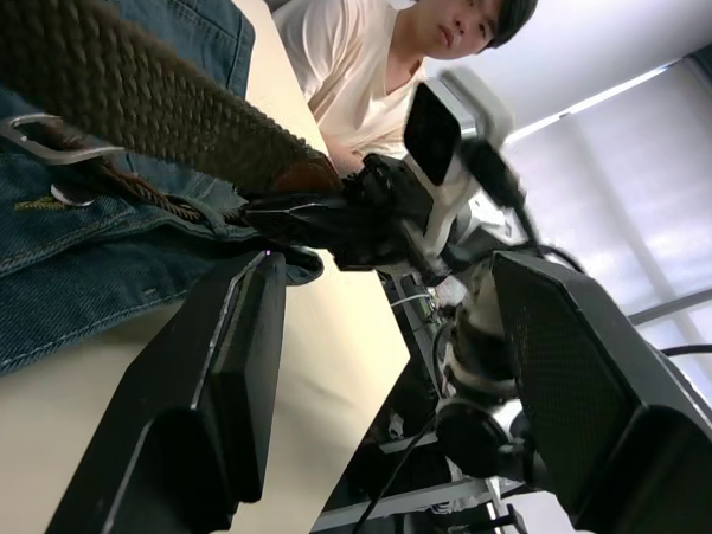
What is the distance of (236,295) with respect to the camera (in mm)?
71

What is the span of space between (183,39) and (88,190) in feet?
0.701

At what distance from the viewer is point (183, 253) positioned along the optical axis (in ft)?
0.708

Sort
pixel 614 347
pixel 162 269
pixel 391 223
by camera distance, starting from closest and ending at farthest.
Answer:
pixel 614 347 → pixel 162 269 → pixel 391 223

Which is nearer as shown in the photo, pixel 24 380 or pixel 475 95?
pixel 24 380

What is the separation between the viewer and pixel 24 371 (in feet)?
0.498

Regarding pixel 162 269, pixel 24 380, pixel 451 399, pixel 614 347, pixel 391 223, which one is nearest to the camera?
pixel 614 347

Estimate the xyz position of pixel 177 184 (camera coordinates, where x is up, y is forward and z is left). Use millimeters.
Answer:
(45, 249, 97)

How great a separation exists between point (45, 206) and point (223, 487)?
6.00 inches

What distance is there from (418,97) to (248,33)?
0.267m

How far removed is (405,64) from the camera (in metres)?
1.007

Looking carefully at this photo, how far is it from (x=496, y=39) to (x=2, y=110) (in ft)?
3.252

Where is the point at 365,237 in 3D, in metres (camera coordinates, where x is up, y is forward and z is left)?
(0.016, 0.258, -0.005)

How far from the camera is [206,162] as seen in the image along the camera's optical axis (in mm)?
188

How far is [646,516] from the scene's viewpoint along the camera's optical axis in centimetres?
5.9

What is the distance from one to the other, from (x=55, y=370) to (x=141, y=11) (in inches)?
9.73

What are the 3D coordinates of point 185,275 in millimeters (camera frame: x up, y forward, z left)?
(-4, 212, 79)

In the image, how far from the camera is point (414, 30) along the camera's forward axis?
37.90 inches

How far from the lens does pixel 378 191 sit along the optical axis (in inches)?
9.95

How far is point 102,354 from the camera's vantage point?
7.17 inches

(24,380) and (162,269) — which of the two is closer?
(24,380)

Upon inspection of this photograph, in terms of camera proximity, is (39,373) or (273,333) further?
(39,373)

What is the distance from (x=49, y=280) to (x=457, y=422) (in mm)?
275
